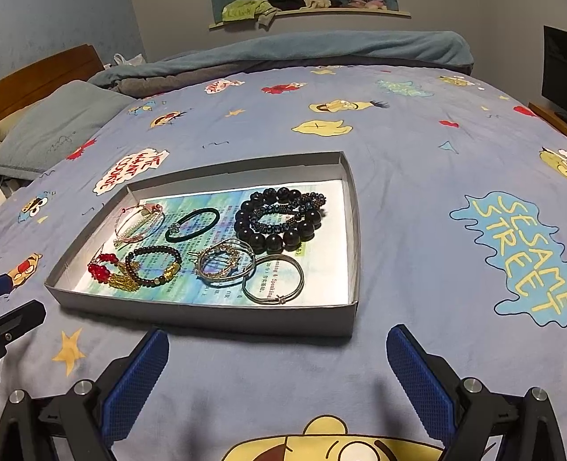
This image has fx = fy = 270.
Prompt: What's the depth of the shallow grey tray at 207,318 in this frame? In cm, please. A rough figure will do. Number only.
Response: 16

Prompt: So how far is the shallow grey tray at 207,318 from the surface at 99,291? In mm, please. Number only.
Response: 151

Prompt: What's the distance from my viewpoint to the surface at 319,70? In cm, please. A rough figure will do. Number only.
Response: 88

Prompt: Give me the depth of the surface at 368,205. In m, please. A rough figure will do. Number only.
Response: 0.25

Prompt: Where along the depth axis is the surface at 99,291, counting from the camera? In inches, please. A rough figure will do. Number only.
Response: 9

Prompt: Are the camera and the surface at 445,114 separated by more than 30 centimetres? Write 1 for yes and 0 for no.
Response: 1

